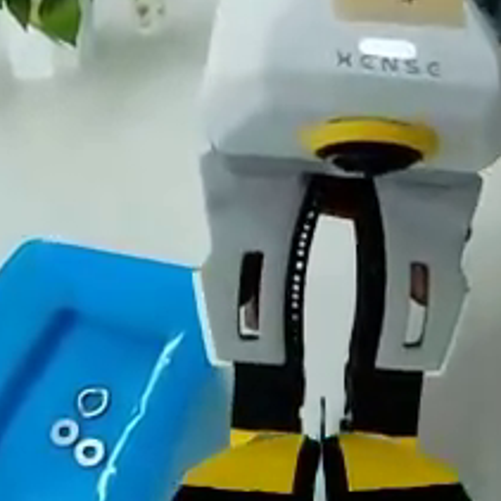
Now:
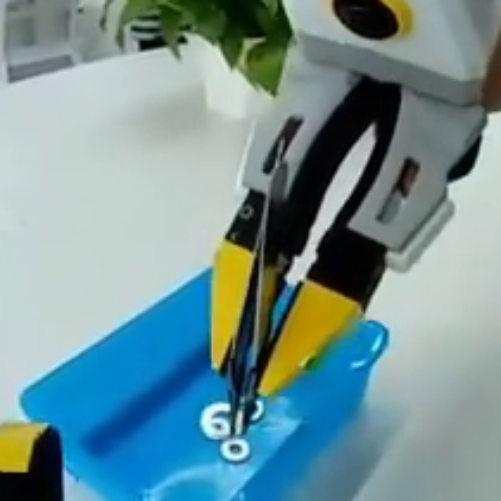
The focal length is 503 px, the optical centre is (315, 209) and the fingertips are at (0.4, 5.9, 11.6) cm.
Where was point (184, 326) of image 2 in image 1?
[0, 332]
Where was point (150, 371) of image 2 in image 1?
out of view
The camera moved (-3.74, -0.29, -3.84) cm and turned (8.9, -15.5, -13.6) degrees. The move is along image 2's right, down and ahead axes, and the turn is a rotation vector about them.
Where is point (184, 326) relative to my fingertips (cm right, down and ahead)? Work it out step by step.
In image 1: (0, 332)
Lens distortion: too large to triangulate
Estimated depth ≈ 29.7 cm
Right of the camera ≈ -8.1 cm
Down from the camera ≈ 7.3 cm
Offset = (right, down, depth) − fingertips = (-8.1, 7.3, 29.7) − (0.4, 5.9, 11.6) = (-8.5, 1.4, 18.1) cm
Between the fingers? no
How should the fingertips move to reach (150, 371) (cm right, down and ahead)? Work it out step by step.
In image 1: out of view, so can't triangulate
Estimated depth ≈ 27.8 cm
Right of the camera ≈ -9.9 cm
Down from the camera ≈ 9.7 cm
Offset = (right, down, depth) − fingertips = (-9.9, 9.7, 27.8) − (0.4, 5.9, 11.6) = (-10.3, 3.8, 16.2) cm
Between the fingers? no
